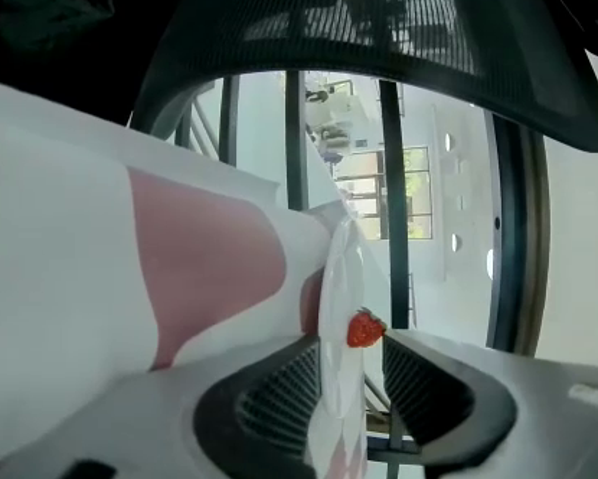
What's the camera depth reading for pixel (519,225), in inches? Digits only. 8.7
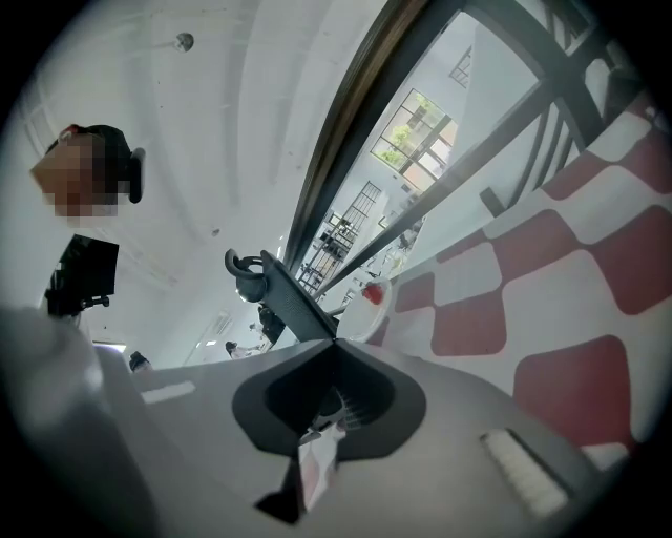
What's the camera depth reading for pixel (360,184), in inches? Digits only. 241.1
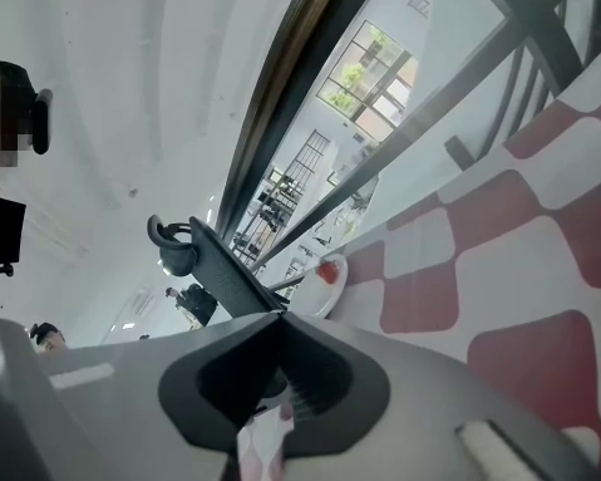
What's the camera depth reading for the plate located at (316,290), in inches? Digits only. 14.8
